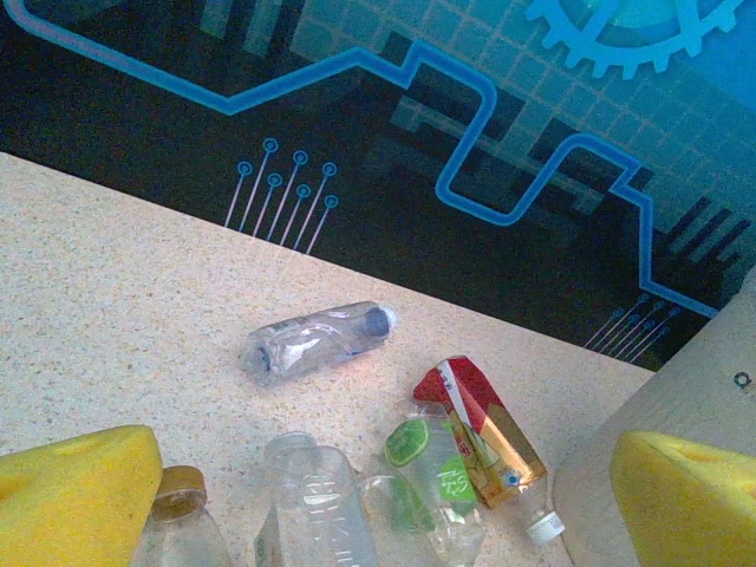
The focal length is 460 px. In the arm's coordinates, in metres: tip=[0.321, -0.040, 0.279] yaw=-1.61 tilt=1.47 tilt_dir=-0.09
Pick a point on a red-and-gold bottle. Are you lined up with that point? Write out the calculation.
Red-and-gold bottle: pixel (482, 431)
Spot straight below the gripper: below the picture
Offset right in the picture ≈ 0.206 m
Offset up in the picture ≈ 0.223 m
Picture right, in the arm's axes = (cos(yaw), sin(yaw)) = (cos(-1.61), sin(-1.61)) = (-0.039, -0.999)
Picture up, in the arm's axes = (-sin(yaw), cos(yaw)) = (0.999, -0.039)
Move = offset right × picture right + offset up × picture up = 0.206 × (-0.039, -0.999) + 0.223 × (0.999, -0.039) = (0.215, -0.214) m
Goal = tip + move = (0.321, -0.040) + (0.215, -0.214) = (0.536, -0.254) m
Length of the move = √(0.215² + (-0.214)²) = 0.303 m
Lined up (within 0.02 m)? 0.303 ≥ 0.02, so no
